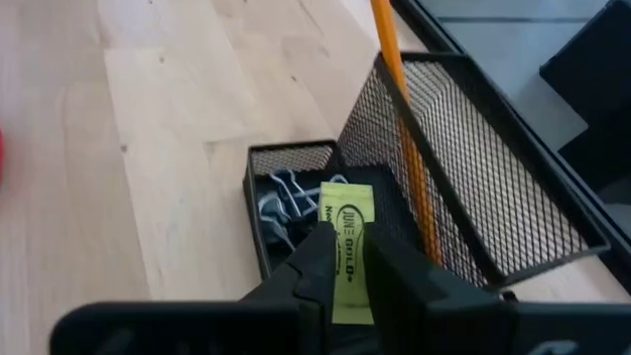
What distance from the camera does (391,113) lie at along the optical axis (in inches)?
5.82

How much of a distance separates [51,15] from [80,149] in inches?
4.97

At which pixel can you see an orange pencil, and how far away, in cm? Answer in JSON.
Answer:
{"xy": [390, 51], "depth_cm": 13.9}

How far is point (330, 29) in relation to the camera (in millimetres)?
320

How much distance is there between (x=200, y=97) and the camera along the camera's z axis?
231 millimetres

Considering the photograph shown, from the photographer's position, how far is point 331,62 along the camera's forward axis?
0.962 ft

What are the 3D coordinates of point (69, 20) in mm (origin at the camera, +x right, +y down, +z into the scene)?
(-182, -115, 238)

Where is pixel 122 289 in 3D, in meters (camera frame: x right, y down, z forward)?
(-0.093, 0.054, 0.155)

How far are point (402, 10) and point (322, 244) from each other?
1.203 feet

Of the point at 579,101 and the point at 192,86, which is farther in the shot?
the point at 579,101

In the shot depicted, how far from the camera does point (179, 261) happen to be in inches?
6.65

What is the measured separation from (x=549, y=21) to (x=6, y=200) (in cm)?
349.6

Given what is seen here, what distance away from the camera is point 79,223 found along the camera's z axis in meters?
0.166

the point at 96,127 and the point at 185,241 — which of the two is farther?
the point at 96,127

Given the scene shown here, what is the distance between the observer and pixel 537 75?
210.9cm

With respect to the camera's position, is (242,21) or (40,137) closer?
(40,137)

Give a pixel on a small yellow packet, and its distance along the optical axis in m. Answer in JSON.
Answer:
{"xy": [350, 247], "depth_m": 0.104}

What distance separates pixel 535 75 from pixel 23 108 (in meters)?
2.571

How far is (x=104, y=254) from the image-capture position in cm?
16.1
